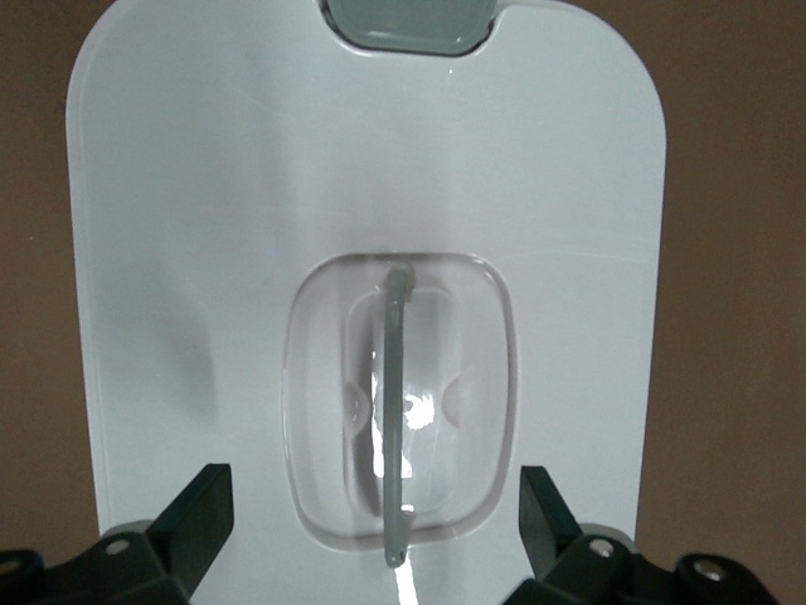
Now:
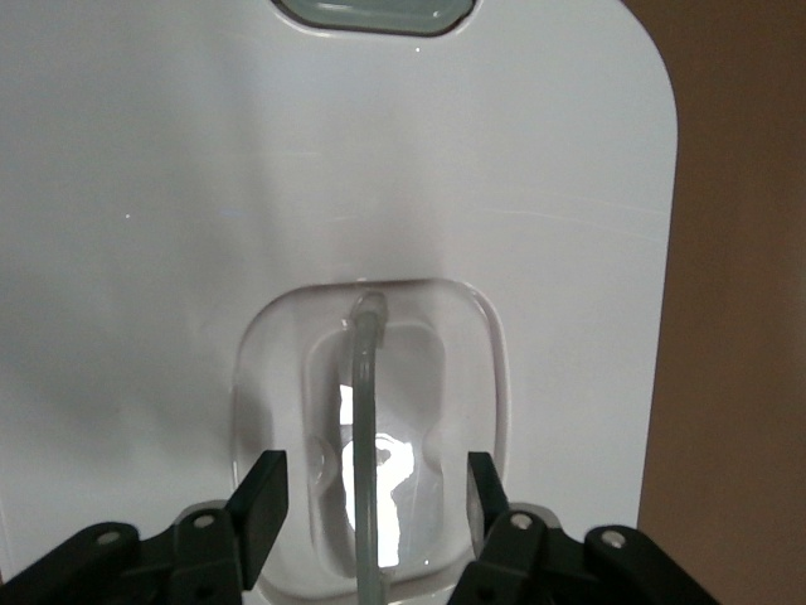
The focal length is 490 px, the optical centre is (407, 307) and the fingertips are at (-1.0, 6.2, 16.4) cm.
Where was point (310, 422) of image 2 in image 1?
[347, 371]
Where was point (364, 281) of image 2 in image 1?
[396, 253]
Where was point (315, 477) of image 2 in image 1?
[350, 419]
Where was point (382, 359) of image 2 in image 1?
[410, 321]
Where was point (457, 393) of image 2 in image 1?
[474, 356]
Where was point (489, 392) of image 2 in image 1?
[501, 358]
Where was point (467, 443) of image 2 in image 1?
[483, 403]
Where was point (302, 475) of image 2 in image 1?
[339, 419]
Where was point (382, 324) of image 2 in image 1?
[409, 291]
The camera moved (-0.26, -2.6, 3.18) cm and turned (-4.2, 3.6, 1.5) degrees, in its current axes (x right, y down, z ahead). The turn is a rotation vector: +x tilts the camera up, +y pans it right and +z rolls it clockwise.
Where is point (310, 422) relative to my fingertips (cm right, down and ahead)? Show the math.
Same point in image 1: (347, 371)
Lens distortion: small
Corrected for the turn = (347, 371) rotated by (4.2, -3.6, -1.5) degrees = (317, 337)
Disparity in y = 337 - 422 = -85 px
Pixels from centre = 337 - 307 = 30 px
Depth = (focal length * move down - pixels from centre * move ahead) / disparity = (490 * (-2.6) - 30 * 3.18) / (-85) = (-1274 - 95.4) / (-85) = -1369.4 / (-85) = 16.1 cm
Right of the camera = (x - centre x) * depth / focal length = (310 - 407) * 16.1 / 490 = -3.2 cm
Down from the camera = (y - centre y) * depth / focal length = (422 - 307) * 16.1 / 490 = 3.8 cm
From the fingertips = (right, down, depth) - fingertips = (-3.2, 3.8, 16.1) - (-1.0, 6.2, 16.4) = (-2.2, -2.4, -0.3) cm
If I closed now, would that point be between the fingertips? no
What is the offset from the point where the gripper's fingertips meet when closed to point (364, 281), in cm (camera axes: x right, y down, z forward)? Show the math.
Same point in image 1: (396, 253)
Lens distortion: small
Corrected for the turn = (396, 253) rotated by (4.2, -3.6, -1.5) degrees = (363, 217)
Disparity in y = 217 - 281 = -64 px
Pixels from centre = 217 - 307 = -90 px
Depth = (focal length * move down - pixels from centre * move ahead) / disparity = (490 * (-2.6) - (-90) * 3.18) / (-64) = (-1274 - (-286.2)) / (-64) = -987.8 / (-64) = 15.4 cm
Right of the camera = (x - centre x) * depth / focal length = (364 - 407) * 15.4 / 490 = -1.4 cm
Down from the camera = (y - centre y) * depth / focal length = (281 - 307) * 15.4 / 490 = -0.8 cm
From the fingertips = (right, down, depth) - fingertips = (-1.4, -0.8, 15.4) - (-1.0, 6.2, 16.4) = (-0.4, -7.0, -1.0) cm
If I closed now, would that point be between the fingertips? no
